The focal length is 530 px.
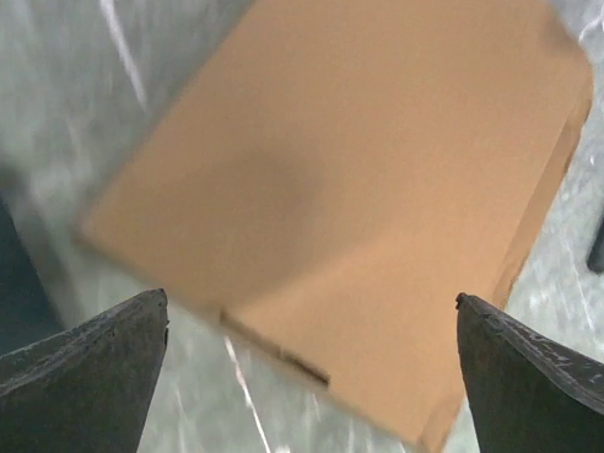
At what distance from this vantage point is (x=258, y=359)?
0.945 feet

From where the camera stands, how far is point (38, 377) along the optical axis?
3.44 inches

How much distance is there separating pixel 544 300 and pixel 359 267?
228 mm

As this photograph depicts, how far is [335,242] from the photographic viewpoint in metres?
0.24

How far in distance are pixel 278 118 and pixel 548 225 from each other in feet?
0.88

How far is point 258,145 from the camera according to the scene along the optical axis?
0.23m

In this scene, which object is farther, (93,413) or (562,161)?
(562,161)

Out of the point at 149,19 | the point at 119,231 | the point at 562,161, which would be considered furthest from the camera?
the point at 562,161

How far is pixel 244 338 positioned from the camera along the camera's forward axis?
219mm

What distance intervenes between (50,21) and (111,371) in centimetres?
19.7

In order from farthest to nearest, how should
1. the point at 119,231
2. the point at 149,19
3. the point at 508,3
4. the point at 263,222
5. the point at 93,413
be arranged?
the point at 508,3 → the point at 149,19 → the point at 263,222 → the point at 119,231 → the point at 93,413

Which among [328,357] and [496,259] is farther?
[496,259]

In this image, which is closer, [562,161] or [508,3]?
[508,3]

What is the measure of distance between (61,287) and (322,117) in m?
0.14

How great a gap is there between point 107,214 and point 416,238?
14.1cm

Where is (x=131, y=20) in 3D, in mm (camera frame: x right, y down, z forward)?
(-82, -100, 265)

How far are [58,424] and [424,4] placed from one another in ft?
0.83

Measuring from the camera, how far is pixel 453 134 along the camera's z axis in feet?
0.89

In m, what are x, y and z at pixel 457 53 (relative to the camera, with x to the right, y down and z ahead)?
(0.082, -0.091, 0.277)

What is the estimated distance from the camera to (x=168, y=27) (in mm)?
273

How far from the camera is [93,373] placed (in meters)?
0.11

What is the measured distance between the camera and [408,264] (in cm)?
25.4

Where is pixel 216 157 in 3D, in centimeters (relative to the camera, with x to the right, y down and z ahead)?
(-3.4, -2.8, 21.8)
